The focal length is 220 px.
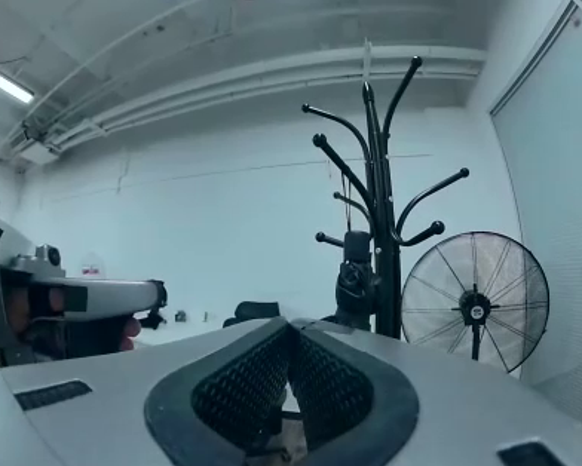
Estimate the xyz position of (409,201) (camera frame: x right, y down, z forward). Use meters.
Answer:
(0.903, -0.229, 1.585)

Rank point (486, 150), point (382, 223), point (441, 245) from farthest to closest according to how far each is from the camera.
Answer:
1. point (486, 150)
2. point (441, 245)
3. point (382, 223)

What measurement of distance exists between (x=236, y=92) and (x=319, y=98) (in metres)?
0.79

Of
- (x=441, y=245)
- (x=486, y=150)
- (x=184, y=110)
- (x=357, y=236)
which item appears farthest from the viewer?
(x=184, y=110)

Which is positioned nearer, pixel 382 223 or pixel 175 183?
pixel 382 223

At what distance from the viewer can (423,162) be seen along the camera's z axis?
1.60 metres

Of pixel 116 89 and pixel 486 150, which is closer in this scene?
pixel 486 150

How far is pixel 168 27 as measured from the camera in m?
1.64

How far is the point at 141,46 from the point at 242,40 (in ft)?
4.34

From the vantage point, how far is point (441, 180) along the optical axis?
1.55m

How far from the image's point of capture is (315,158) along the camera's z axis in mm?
1803

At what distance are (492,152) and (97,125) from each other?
388.1cm

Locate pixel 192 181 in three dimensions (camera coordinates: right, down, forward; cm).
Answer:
(-95.7, -48.1, 201.8)

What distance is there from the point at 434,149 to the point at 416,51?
31.26 inches

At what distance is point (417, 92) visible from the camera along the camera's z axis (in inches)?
66.89

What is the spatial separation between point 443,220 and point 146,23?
2672 mm

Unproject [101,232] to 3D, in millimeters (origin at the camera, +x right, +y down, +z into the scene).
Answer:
(-2231, 47, 2195)

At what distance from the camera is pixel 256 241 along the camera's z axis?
5.876 feet

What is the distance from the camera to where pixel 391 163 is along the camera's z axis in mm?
1664

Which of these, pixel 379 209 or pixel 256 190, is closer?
pixel 379 209

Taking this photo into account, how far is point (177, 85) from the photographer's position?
1.53 m

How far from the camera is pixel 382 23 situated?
1489 millimetres

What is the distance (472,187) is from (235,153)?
2.08 metres
